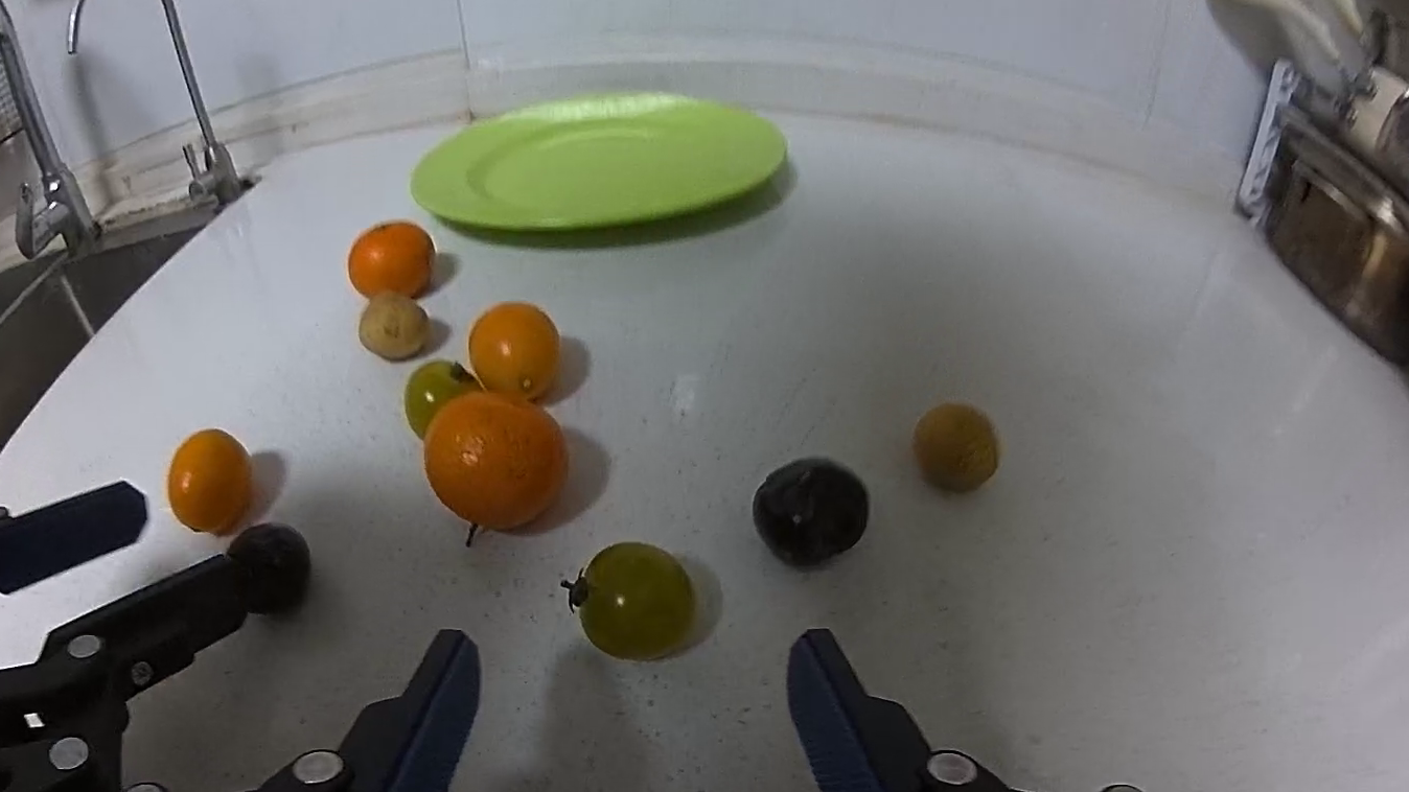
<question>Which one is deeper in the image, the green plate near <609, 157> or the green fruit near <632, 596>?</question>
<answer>The green plate</answer>
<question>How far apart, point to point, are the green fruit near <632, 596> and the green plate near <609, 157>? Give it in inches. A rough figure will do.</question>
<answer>12 in</answer>
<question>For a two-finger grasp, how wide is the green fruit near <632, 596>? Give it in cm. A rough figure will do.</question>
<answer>3 cm</answer>
